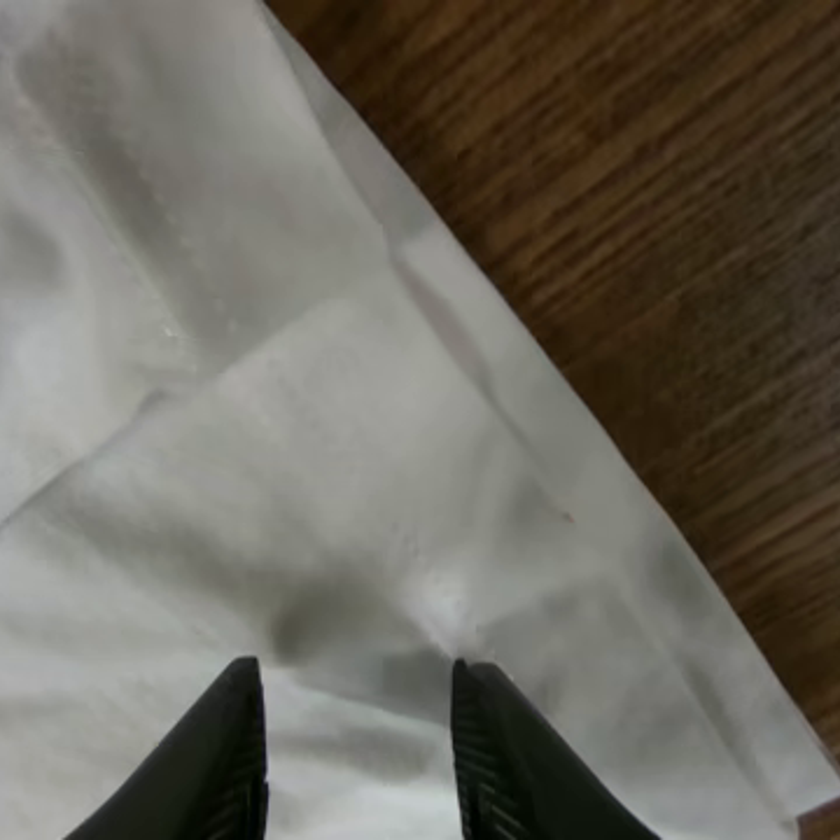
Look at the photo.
[request] Would the white cloth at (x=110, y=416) remain out ahead of the end effector after it moves 4 cm forward?
[1] No
[2] Yes
[reply] [1] No
[request] What side-to-side motion aligns the claw with the white cloth?
[1] right 4 cm
[2] left 4 cm
[reply] [2] left 4 cm
[request] For the hand to aim right at the white cloth, up or down according to its camera?
[1] down
[2] up
[reply] [2] up
